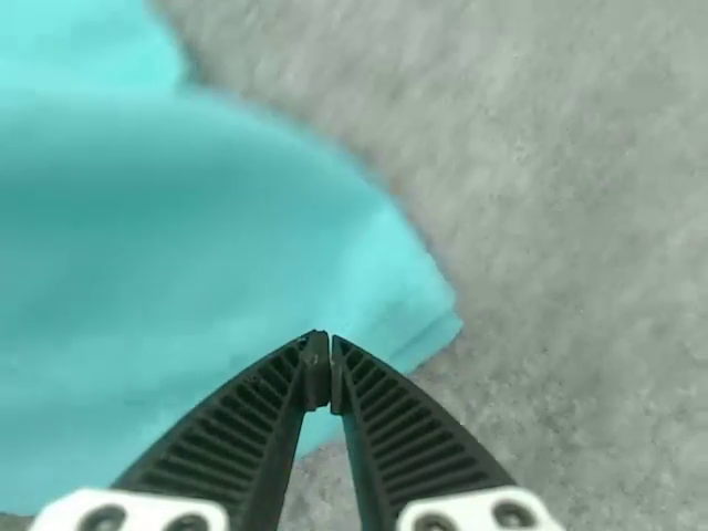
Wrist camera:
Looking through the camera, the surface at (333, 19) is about 0.164 m away.
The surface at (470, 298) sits 0.185 m from the camera.
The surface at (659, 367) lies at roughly 0.204 m from the camera.
